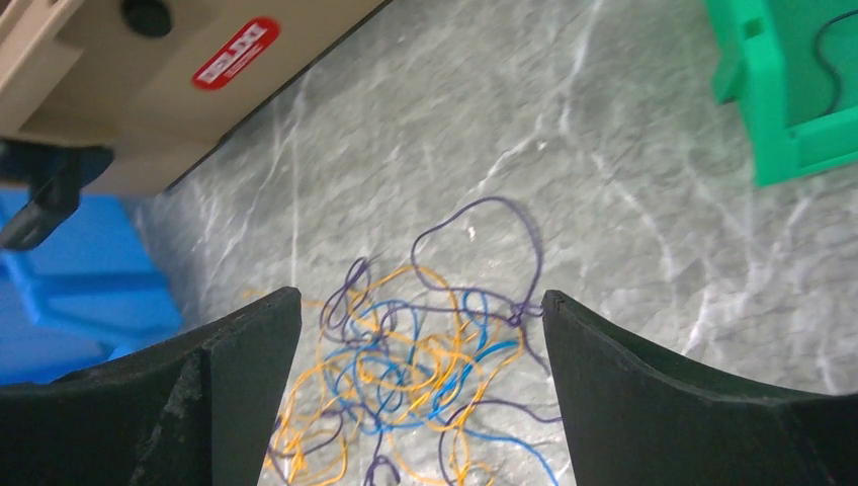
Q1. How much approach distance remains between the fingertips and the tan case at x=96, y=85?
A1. 162 mm

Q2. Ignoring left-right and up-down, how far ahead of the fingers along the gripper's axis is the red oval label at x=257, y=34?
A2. 211 mm

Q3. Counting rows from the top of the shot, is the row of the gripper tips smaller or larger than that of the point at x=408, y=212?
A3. larger

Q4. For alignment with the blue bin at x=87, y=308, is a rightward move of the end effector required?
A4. no

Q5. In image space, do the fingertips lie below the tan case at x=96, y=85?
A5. yes

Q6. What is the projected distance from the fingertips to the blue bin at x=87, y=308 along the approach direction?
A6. 101 mm

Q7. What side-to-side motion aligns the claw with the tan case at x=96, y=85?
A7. 204 mm left

